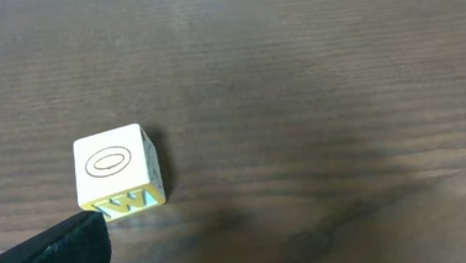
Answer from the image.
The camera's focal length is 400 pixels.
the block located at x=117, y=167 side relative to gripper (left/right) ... left
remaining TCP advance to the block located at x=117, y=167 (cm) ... 7
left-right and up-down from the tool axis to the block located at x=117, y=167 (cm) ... left: 7; down: 3
